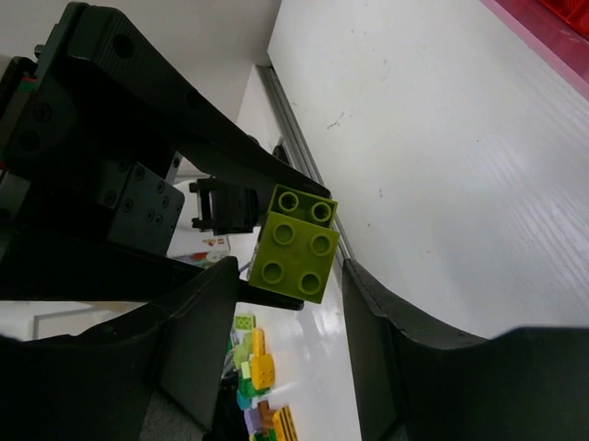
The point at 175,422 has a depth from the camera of 7.9 cm.
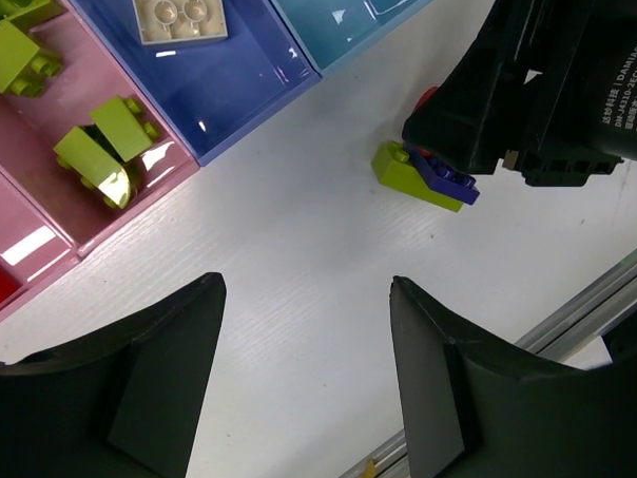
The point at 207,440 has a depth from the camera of 32.7 cm.
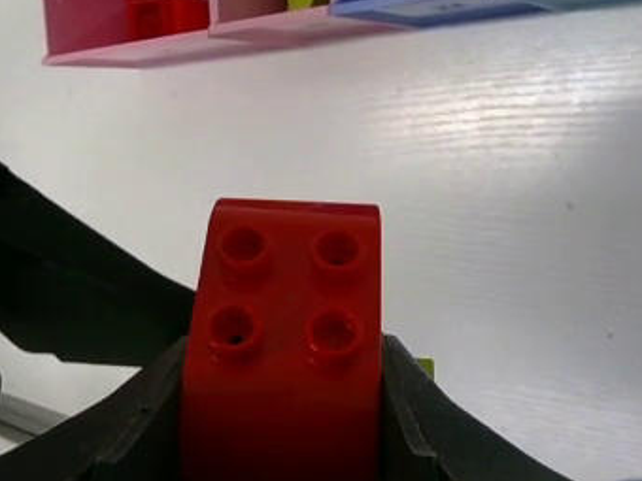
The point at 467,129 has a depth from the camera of 37.1 cm.
